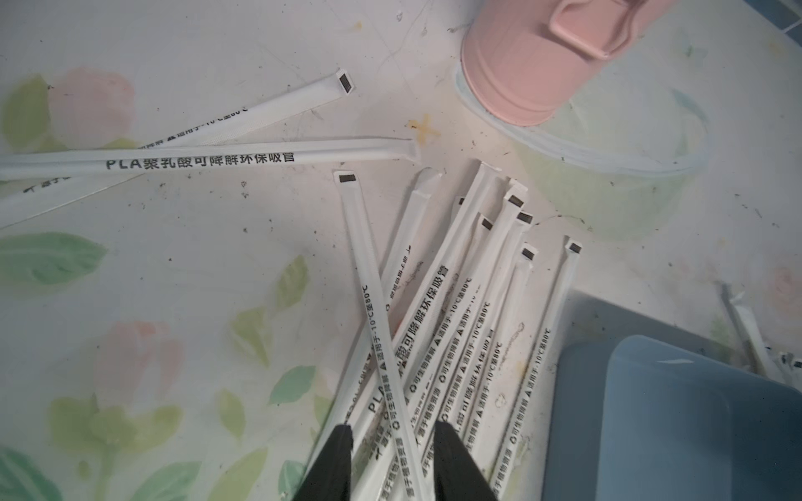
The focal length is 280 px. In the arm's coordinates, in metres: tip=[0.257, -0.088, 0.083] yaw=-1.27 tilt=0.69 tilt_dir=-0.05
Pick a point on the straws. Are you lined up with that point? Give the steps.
Straws: pixel (372, 312)
Where the gripper would land if lowered vertically: (357, 381)
Error right in the picture: about 0.008 m
Error up in the picture: about 0.037 m
Picture right, in the arm's axes = (cos(yaw), sin(yaw)) = (cos(-1.27), sin(-1.27)) = (0.296, -0.955)
Picture up, in the arm's axes = (-sin(yaw), cos(yaw)) = (0.955, 0.296)
Move = error right * picture right + error up * picture up = 0.008 * (0.296, -0.955) + 0.037 * (0.955, 0.296) = (0.038, 0.003) m
Target = tip + move = (0.257, -0.088) + (0.038, 0.003) = (0.295, -0.085) m
Length of the move = sqrt(0.038^2 + 0.003^2) = 0.038 m
Lined up (within 0.02 m)? 0.038 >= 0.02, so no
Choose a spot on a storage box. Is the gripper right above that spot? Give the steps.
Storage box: pixel (672, 434)
Where the gripper would land if lowered vertically: (357, 381)
Error right in the picture: about 0.246 m
Error up in the picture: about -0.049 m
Picture right, in the arm's axes = (cos(yaw), sin(yaw)) = (cos(-1.27), sin(-1.27)) = (0.296, -0.955)
Picture up, in the arm's axes = (-sin(yaw), cos(yaw)) = (0.955, 0.296)
Move = error right * picture right + error up * picture up = 0.246 * (0.296, -0.955) + (-0.049) * (0.955, 0.296) = (0.026, -0.249) m
Target = tip + move = (0.257, -0.088) + (0.026, -0.249) = (0.283, -0.337) m
Length of the move = sqrt(0.026^2 + (-0.249)^2) = 0.250 m
Lined up (within 0.02 m)? 0.250 >= 0.02, so no
